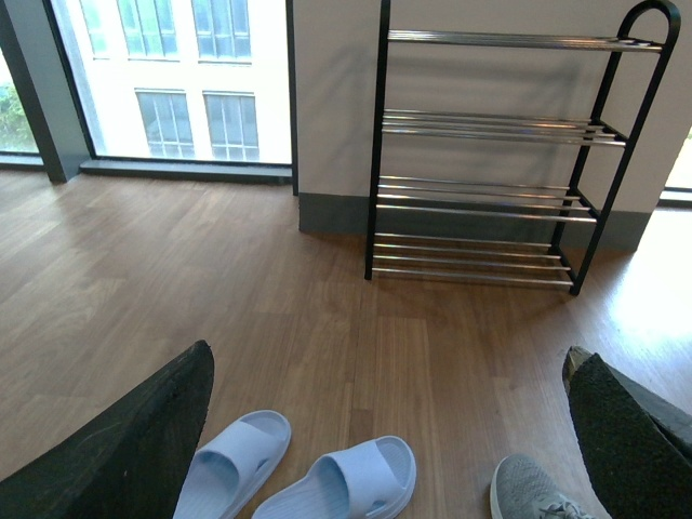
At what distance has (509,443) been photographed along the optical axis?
0.646 m

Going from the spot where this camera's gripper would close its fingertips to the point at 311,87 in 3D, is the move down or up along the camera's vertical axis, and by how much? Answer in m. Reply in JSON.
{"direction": "up", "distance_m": 0.439}

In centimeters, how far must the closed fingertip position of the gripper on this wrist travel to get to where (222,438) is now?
55.0

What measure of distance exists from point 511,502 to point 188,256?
2.864 feet

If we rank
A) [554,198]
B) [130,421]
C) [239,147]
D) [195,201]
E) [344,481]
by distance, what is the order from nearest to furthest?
[130,421] → [344,481] → [554,198] → [195,201] → [239,147]

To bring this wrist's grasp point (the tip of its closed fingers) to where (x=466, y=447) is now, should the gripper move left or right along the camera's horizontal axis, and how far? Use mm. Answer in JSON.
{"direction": "right", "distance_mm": 171}

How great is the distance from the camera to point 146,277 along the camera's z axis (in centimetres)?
99.8

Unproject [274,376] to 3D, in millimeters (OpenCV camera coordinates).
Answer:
(-125, 192, 747)

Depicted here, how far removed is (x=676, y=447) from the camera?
0.068 meters

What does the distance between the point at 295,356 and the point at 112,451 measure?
2.422ft

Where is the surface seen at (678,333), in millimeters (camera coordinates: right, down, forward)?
(665, 136, 856)

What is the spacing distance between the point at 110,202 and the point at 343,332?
962mm

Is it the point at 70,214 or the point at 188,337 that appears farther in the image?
the point at 70,214

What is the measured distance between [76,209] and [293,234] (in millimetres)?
702

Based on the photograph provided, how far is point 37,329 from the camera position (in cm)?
84.3

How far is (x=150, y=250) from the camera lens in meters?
1.107

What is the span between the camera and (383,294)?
0.946 meters

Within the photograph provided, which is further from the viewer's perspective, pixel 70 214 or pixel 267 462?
pixel 70 214

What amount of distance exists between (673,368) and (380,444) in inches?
22.88

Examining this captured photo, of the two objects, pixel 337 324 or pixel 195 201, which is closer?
pixel 337 324

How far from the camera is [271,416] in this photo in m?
0.656

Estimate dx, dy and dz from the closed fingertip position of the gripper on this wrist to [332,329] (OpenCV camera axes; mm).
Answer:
(-36, 103, 749)

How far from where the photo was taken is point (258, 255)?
1.090 metres

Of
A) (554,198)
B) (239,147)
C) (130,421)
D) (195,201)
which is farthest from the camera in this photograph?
(239,147)

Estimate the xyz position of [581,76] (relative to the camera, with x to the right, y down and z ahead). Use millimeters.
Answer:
(514, -414, 935)

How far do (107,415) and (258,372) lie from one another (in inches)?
27.98

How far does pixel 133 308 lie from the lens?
899 millimetres
